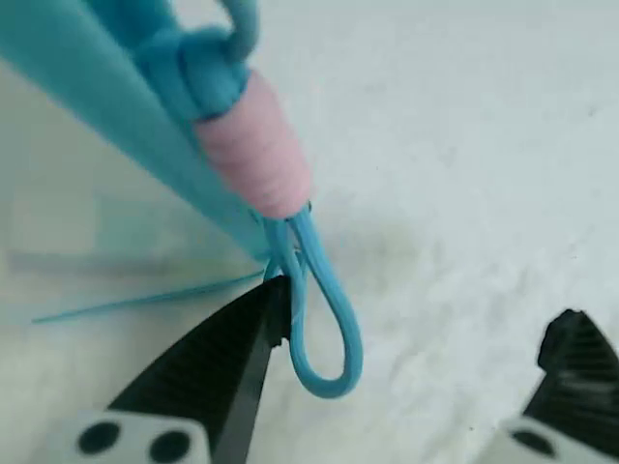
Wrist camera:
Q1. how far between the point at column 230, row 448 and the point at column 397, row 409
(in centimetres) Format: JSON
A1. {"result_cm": 11.3}

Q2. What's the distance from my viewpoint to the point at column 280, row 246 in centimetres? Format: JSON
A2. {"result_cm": 13.0}

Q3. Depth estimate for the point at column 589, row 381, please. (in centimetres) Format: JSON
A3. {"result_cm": 8.9}

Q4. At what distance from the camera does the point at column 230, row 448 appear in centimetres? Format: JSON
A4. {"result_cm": 8.5}

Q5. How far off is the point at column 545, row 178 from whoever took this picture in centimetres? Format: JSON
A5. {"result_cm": 21.0}

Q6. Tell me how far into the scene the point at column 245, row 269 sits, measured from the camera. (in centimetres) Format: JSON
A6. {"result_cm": 20.8}

